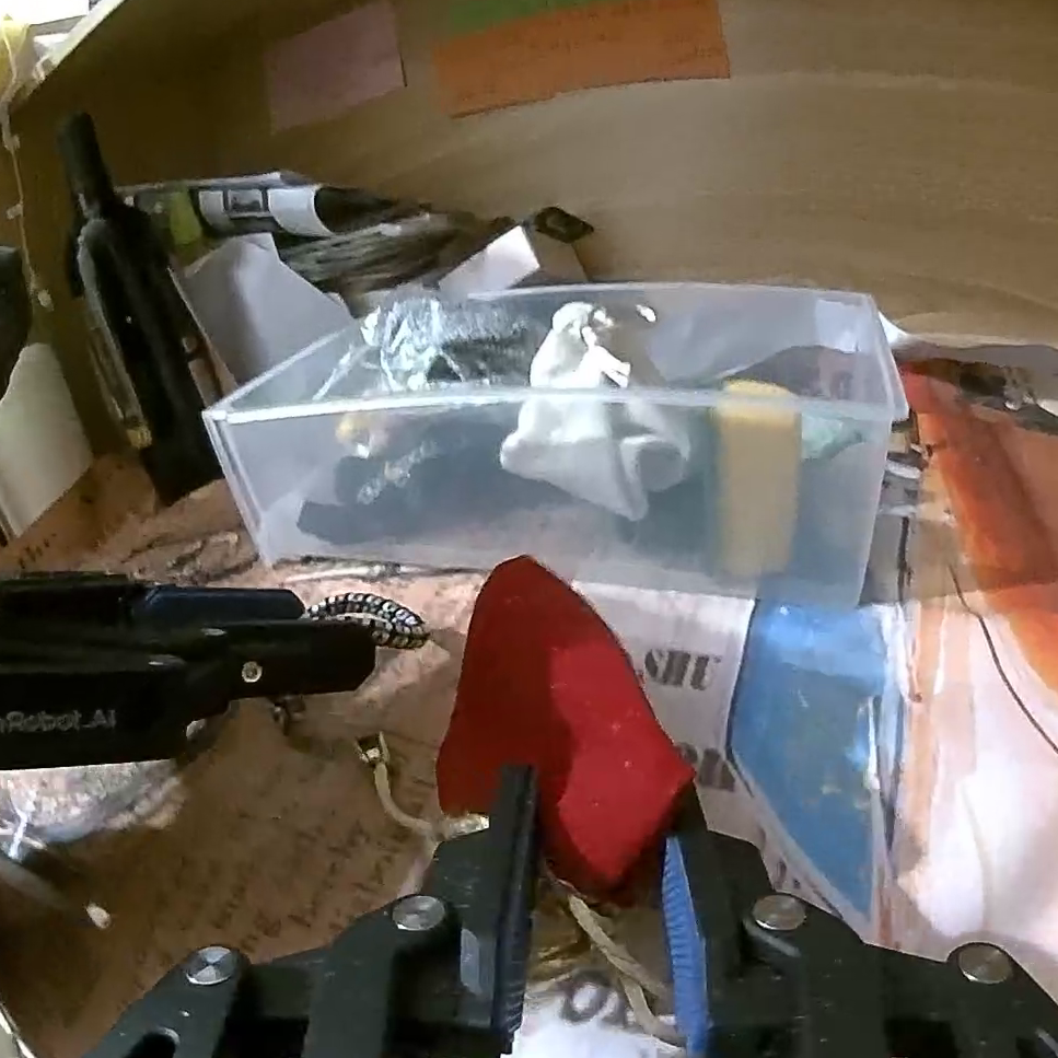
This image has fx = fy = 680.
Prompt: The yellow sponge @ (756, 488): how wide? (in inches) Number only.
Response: 1.0

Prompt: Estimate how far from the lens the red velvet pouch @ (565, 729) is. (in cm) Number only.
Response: 12.1

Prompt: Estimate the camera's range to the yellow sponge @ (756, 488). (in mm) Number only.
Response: 193

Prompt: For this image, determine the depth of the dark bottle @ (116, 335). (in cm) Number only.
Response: 31.8

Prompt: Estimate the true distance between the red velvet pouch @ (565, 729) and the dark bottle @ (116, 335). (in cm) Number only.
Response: 40.5

